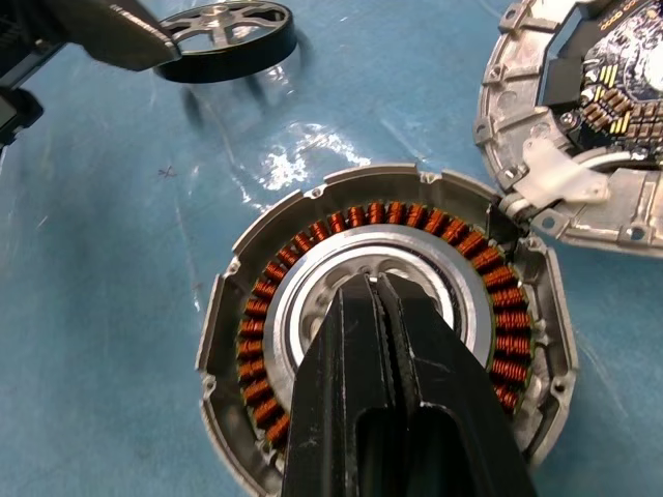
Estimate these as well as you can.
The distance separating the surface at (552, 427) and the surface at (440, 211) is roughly 60 mm.
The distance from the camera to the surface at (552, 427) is 85 mm.
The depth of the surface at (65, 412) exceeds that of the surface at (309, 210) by 36 mm.
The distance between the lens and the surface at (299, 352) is 109 mm.
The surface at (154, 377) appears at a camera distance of 158 mm.
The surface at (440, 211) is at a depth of 118 mm.
